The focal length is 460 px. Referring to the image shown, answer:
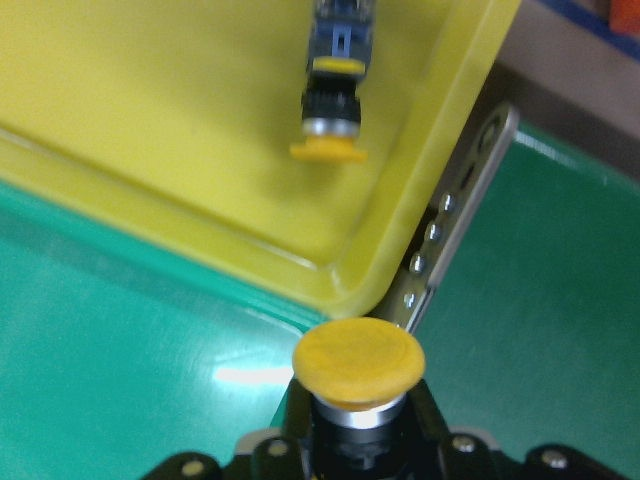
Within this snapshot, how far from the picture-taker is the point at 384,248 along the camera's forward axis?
23.4 centimetres

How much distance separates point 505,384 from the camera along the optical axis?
20.9cm

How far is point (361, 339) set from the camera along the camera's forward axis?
0.470 feet

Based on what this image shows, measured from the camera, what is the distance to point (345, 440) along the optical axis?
0.129 metres

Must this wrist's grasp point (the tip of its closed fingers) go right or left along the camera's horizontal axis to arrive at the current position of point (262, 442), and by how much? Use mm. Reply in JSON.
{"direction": "left", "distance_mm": 27}

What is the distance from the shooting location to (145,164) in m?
0.245

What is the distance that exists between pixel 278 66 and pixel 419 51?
76 millimetres

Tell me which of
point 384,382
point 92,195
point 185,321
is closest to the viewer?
point 384,382

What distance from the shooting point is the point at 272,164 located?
0.251 metres

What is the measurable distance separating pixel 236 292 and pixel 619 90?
0.781ft

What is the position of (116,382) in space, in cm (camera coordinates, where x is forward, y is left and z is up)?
(26.0, 11.8, -8.2)

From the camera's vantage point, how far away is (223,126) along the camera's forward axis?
0.805 feet

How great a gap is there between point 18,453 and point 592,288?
1.048 feet

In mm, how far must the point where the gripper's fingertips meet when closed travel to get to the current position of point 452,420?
73

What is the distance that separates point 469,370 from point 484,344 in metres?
0.014

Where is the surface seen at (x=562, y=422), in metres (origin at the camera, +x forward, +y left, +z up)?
(0.214, -0.110, -0.086)

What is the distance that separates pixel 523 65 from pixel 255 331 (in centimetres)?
20.8

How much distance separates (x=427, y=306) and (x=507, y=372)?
0.049 meters

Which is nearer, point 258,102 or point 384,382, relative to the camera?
point 384,382

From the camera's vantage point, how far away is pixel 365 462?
5.07 inches

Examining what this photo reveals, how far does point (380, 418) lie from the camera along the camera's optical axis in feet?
0.422

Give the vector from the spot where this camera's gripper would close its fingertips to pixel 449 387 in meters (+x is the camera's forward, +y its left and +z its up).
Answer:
(0.048, -0.045, -0.008)

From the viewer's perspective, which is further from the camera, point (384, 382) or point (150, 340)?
point (150, 340)

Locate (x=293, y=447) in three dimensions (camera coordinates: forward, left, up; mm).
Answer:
(113, 8, -52)

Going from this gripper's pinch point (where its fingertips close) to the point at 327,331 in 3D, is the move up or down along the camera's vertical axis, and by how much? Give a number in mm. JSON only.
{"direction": "up", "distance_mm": 30}

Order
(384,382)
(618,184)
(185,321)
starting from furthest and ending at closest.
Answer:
(185,321) → (618,184) → (384,382)

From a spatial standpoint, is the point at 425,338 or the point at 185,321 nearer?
the point at 425,338
